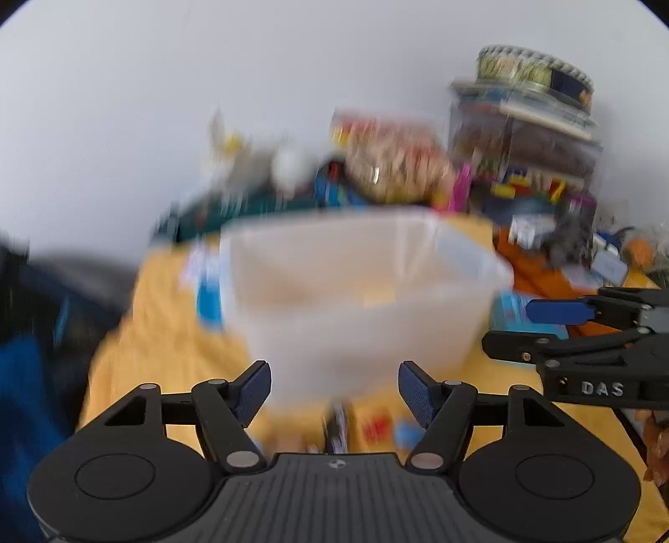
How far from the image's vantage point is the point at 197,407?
81mm

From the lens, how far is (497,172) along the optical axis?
515mm

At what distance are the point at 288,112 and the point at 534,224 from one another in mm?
527

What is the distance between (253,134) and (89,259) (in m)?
0.56

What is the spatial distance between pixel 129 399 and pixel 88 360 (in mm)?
710

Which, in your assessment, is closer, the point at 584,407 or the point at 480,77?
the point at 584,407

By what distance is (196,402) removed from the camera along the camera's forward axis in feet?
0.27

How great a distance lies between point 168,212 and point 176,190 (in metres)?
0.06

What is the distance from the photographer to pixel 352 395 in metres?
0.30

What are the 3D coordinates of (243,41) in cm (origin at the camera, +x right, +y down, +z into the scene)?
(-18.4, -52.3, 45.6)

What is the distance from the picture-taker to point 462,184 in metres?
0.49

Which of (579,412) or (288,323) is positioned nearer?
(288,323)

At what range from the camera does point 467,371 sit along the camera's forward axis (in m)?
0.34

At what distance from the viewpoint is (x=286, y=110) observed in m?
0.57

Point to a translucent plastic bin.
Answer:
(364, 293)

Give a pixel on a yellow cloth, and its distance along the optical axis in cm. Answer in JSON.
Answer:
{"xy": [167, 334], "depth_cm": 34.2}

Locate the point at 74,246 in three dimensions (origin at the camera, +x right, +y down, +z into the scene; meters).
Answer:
(-0.708, -0.138, 0.625)

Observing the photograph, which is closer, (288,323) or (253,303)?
(288,323)

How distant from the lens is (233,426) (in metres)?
0.07
